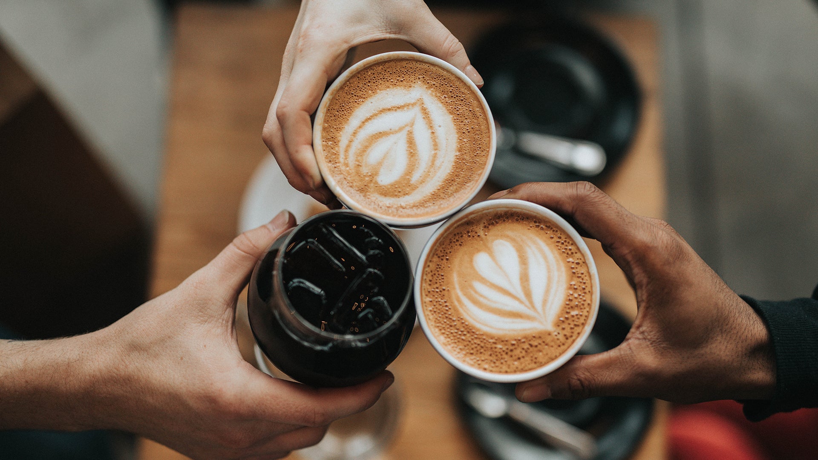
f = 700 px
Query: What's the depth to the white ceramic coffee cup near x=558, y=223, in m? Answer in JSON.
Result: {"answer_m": 0.368}
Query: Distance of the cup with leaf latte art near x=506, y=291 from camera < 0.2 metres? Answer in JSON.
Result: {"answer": false}
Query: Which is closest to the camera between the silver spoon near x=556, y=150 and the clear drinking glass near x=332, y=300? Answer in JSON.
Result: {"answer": "clear drinking glass"}
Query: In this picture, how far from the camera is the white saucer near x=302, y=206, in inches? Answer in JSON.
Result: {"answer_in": 18.7}
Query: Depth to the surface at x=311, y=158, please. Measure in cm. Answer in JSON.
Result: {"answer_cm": 36.2}
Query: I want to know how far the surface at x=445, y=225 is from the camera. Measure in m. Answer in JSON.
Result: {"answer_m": 0.366}
